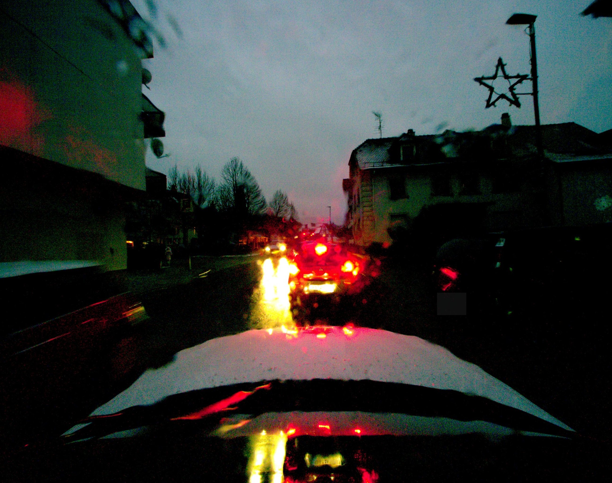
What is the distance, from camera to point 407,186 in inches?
663

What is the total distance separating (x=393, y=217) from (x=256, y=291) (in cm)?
1308

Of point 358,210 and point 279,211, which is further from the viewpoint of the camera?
point 279,211

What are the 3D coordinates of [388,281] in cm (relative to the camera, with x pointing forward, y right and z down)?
(785, 268, 139)

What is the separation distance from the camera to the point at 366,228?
56.0ft

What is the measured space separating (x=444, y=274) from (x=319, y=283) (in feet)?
8.15

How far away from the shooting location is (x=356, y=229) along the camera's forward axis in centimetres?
2273

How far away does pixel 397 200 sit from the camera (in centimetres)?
1693

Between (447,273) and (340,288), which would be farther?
(340,288)

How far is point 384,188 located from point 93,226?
53.2 ft

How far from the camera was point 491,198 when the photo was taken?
16.3 meters

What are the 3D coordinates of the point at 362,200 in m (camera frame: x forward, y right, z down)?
(17.49, 4.01, -3.01)

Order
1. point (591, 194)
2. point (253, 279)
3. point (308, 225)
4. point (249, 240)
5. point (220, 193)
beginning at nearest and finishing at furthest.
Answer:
point (253, 279) → point (591, 194) → point (220, 193) → point (249, 240) → point (308, 225)

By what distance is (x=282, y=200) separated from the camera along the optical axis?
47880 millimetres

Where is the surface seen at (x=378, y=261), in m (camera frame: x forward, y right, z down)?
(14.82, 4.40, 1.35)

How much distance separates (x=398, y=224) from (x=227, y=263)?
1277 cm

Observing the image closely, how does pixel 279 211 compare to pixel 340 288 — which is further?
pixel 279 211

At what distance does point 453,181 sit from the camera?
16599 millimetres

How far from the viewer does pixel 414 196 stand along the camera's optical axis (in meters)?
16.8

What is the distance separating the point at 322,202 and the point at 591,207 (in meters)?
19.8

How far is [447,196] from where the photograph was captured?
16.6 meters

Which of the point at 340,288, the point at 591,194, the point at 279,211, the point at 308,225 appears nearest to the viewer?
the point at 340,288

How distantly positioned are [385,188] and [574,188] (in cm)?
1152
